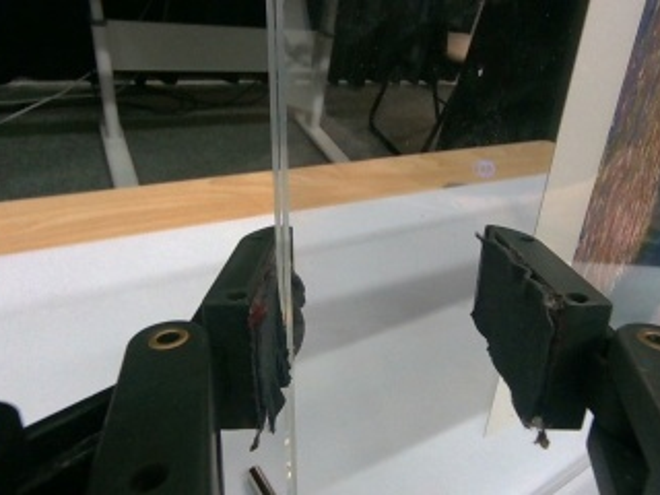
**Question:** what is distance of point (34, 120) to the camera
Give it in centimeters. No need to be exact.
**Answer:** 156 cm.

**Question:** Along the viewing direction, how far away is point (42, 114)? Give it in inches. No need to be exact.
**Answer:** 63 in.

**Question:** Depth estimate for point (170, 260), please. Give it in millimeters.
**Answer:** 275 mm.

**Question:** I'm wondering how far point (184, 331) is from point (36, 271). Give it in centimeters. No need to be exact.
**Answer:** 23 cm.

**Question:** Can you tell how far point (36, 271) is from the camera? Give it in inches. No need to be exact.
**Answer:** 10 in.

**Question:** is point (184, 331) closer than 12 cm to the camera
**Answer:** Yep.

